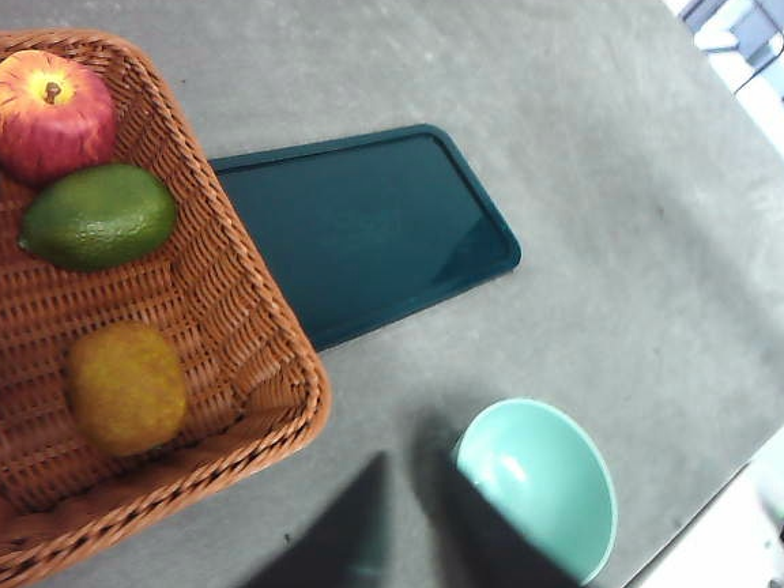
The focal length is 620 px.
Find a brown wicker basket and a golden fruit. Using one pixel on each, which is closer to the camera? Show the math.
Brown wicker basket: pixel (260, 325), depth ≈ 36.3 cm
Golden fruit: pixel (128, 387), depth ≈ 31.1 cm
Compare the depths: 31.1 < 36.3
Closer to the camera: golden fruit
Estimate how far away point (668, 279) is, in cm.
65.8
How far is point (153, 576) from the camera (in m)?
0.328
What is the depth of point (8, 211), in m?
0.372
